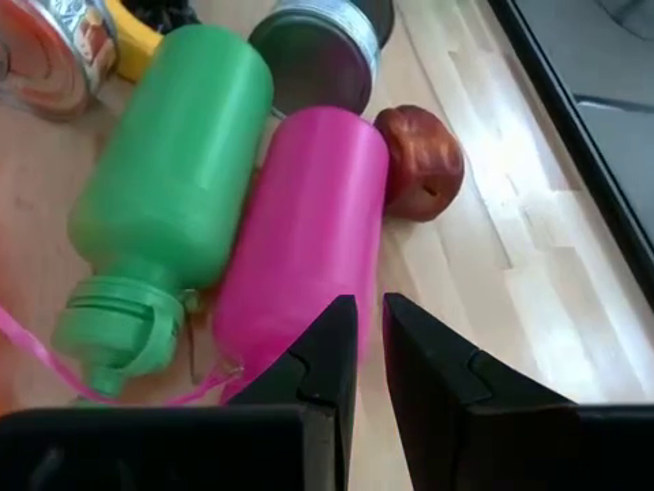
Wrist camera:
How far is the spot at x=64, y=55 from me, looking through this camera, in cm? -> 22.0 cm
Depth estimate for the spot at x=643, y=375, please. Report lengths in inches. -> 12.6 in
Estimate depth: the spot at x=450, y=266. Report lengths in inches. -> 12.2 in
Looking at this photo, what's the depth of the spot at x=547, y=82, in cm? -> 44.1 cm
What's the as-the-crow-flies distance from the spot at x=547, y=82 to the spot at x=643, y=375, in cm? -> 28.8 cm
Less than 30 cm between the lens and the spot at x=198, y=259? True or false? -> true
